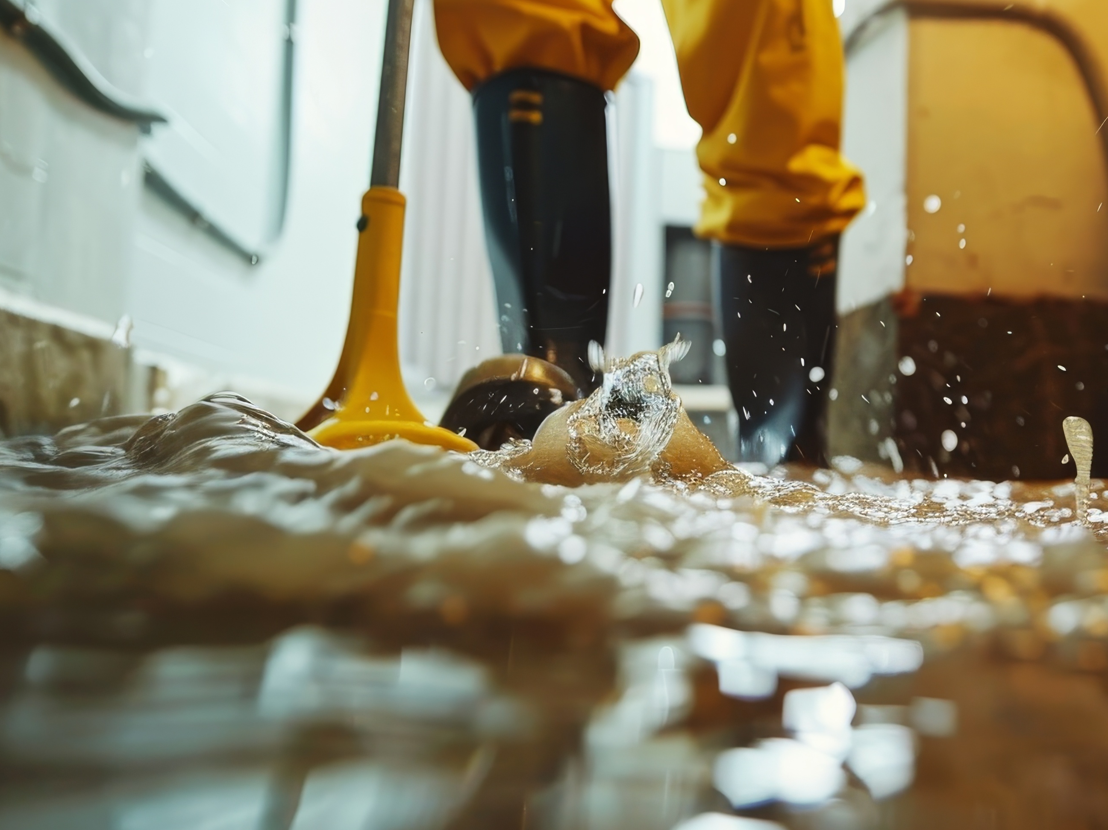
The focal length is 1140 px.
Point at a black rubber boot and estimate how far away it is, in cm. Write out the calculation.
Pixel: (538, 247)
Edges: (527, 437), (553, 75)
Size in pixels = sqrt((553 - 527)**2 + (437 - 75)**2) = 363 px
Physical size ~ 30.0 cm
Distance = focal length * physical size / size in pixels = 1140 * 30.0 / 363 = 94.2 cm
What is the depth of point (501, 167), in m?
0.935
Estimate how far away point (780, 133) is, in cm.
106.4
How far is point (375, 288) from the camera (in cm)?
85.0
